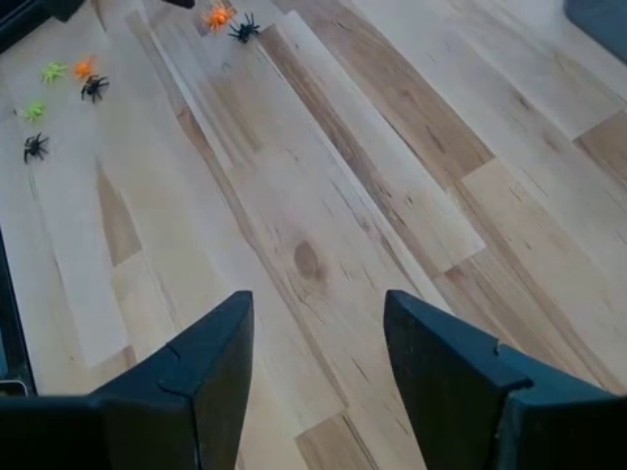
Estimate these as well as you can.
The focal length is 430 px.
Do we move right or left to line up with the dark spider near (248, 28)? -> left
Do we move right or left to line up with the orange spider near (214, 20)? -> left
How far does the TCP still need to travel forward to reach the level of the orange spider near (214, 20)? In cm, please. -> about 37.7 centimeters
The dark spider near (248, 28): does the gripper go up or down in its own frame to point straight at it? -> up
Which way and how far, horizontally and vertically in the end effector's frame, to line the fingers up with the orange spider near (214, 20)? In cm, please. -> left: 8.1 centimeters; up: 10.9 centimeters
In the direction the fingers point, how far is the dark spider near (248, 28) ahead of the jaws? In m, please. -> about 0.355 meters
